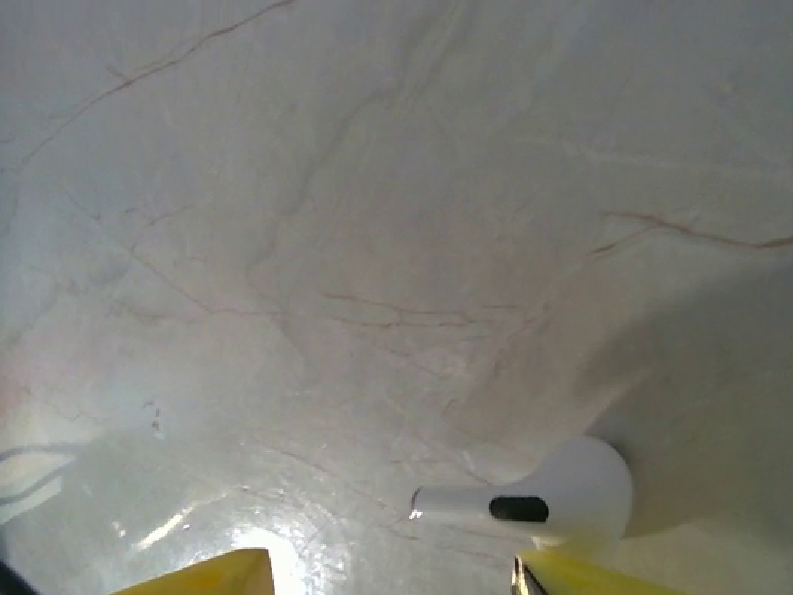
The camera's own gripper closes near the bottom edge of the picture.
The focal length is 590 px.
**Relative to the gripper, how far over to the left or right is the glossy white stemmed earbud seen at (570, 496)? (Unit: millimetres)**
Probably 26 mm right.

